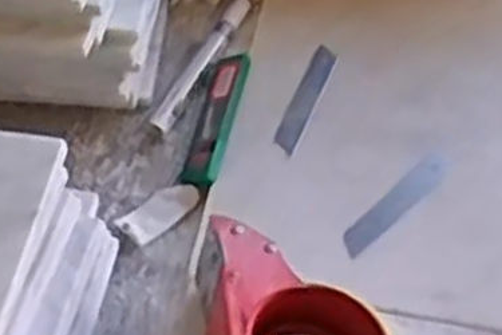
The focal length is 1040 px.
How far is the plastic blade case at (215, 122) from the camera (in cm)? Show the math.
Opposite edges: (240, 53), (198, 189)
True span ≈ 9.9 cm
Span in the image = √((240 - 198)² + (189 - 53)²) = 142 px
Distance = focal length · true span / span in the image = 1040 · 9.9 / 142 = 72.5 cm
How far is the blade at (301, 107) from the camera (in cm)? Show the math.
Opposite edges: (328, 48), (280, 148)
True span ≈ 7.8 cm
Span in the image = √((328 - 280)² + (148 - 48)²) = 111 px
Distance = focal length · true span / span in the image = 1040 · 7.8 / 111 = 73.1 cm
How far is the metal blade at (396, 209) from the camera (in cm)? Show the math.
Opposite edges: (345, 246), (444, 160)
True span ≈ 8.5 cm
Span in the image = √((444 - 345)² + (246 - 160)²) = 131 px
Distance = focal length · true span / span in the image = 1040 · 8.5 / 131 = 67.5 cm
